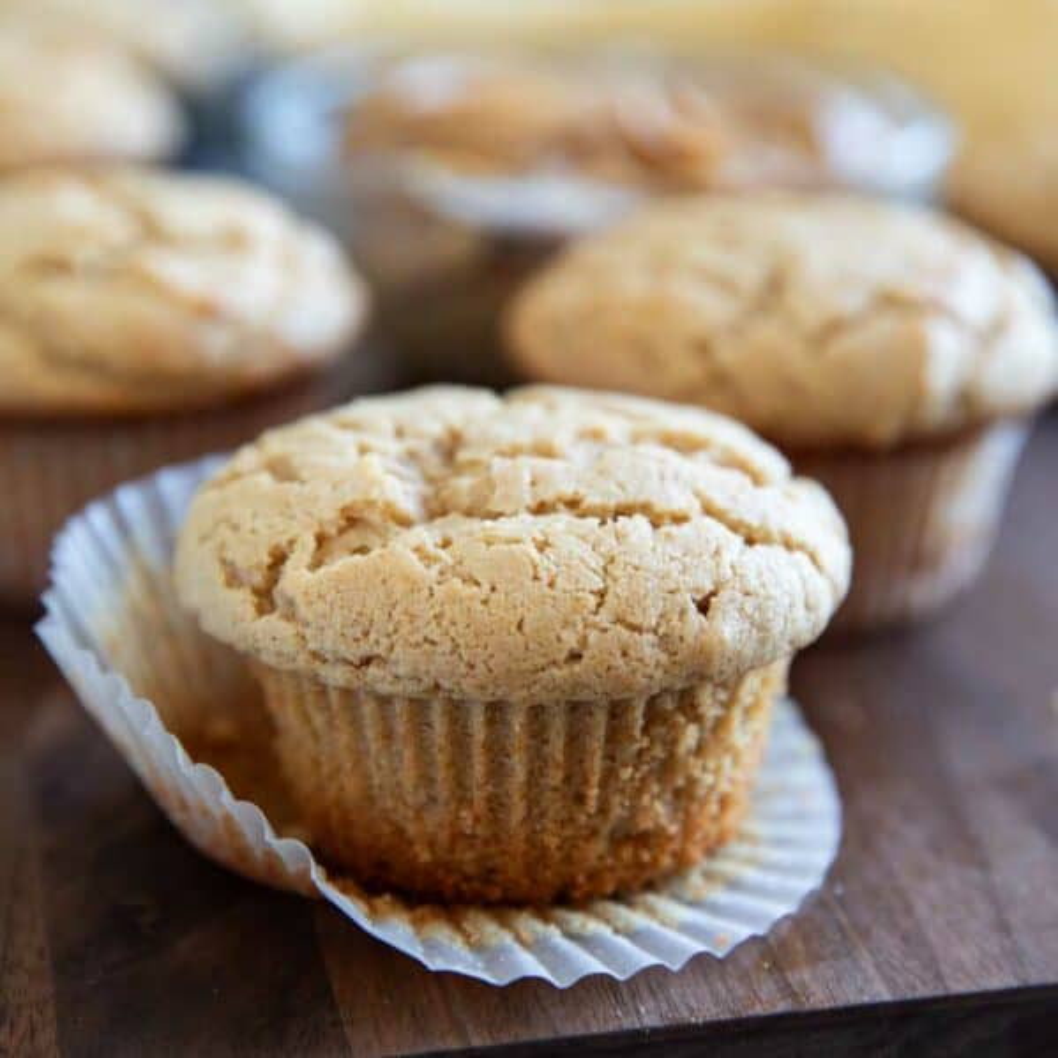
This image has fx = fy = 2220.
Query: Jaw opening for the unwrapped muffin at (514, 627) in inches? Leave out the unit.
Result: 2.7
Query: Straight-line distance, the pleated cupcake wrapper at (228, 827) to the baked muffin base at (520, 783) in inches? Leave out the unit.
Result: 1.3
